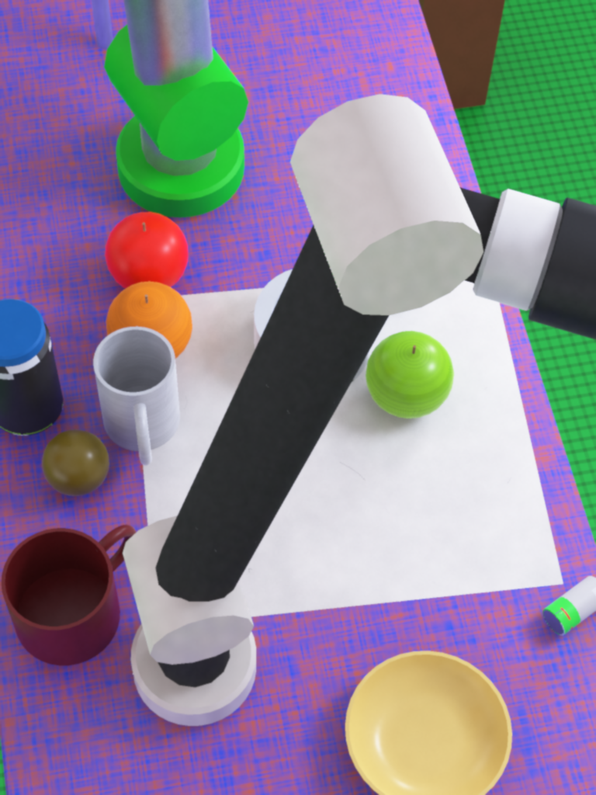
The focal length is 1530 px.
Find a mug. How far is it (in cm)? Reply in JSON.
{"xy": [137, 371], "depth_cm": 135.2}
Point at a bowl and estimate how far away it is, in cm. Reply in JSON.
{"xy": [428, 727], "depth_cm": 121.8}
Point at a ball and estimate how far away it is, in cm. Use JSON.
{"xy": [75, 463], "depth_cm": 127.6}
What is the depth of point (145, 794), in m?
1.190
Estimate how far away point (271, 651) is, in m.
1.252
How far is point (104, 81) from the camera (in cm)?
156.0
